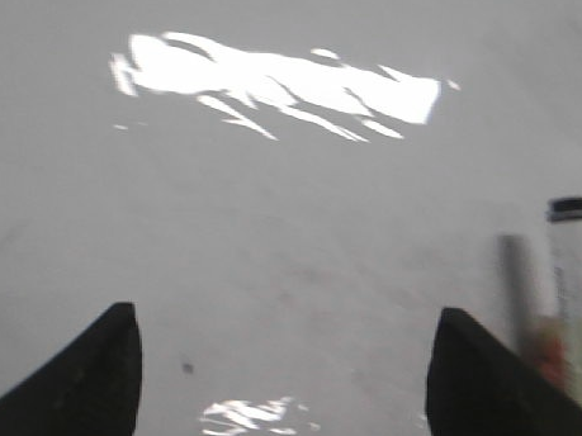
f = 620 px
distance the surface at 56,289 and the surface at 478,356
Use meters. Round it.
0.12
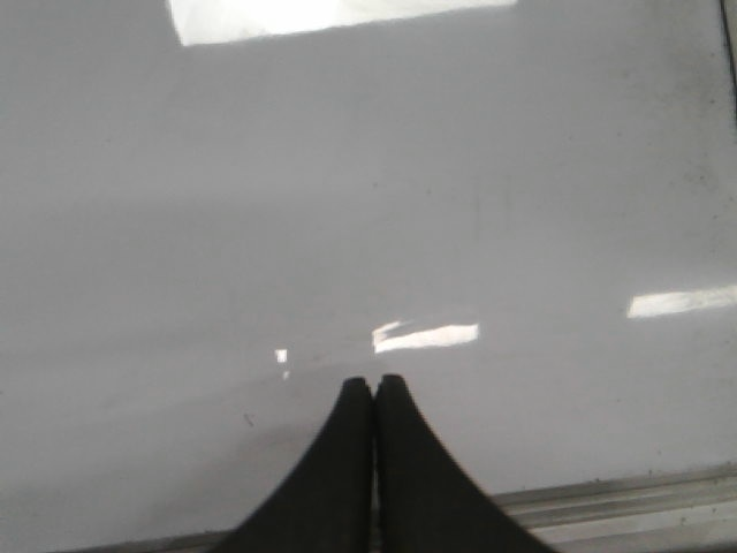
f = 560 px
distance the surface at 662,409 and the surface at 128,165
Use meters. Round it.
0.16
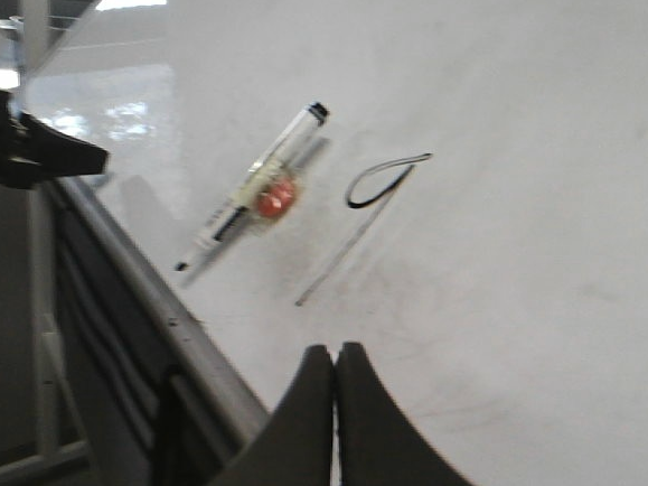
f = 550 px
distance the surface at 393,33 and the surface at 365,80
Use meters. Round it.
0.04
